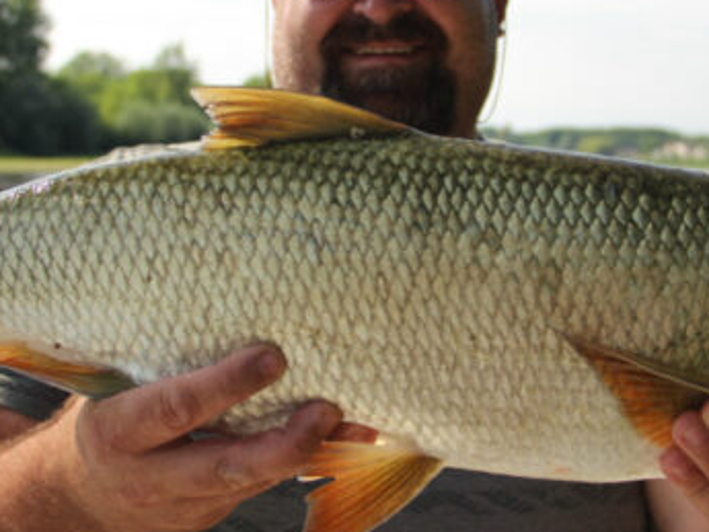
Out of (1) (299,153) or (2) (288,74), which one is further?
(2) (288,74)

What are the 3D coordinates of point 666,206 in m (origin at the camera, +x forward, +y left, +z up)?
(1.74, -0.51, 0.10)

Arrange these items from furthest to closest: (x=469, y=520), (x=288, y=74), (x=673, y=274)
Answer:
(x=288, y=74) > (x=469, y=520) > (x=673, y=274)

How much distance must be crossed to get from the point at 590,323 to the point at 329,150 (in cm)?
51

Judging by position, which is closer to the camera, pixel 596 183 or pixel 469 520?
pixel 596 183

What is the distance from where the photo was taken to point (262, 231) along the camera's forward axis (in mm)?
1737

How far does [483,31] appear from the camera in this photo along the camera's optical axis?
9.55 ft

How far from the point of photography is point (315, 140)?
1812 millimetres

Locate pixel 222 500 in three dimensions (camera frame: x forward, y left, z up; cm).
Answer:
(182, 21, -38)

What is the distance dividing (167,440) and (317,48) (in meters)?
1.43

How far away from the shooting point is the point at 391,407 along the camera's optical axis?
1764 millimetres

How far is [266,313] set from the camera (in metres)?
1.73

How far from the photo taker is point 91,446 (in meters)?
1.80

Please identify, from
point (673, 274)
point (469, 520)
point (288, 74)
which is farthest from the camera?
point (288, 74)

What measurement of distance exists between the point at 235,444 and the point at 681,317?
734 mm

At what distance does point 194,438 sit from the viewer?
1.82m

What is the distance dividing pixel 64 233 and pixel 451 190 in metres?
0.63

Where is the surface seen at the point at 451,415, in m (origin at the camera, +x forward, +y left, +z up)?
(1.75, -0.16, -0.24)

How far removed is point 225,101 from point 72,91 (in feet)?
216

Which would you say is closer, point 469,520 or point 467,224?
point 467,224

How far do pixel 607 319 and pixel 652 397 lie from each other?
0.14m

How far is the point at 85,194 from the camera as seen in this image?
178cm

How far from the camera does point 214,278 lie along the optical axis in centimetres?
174
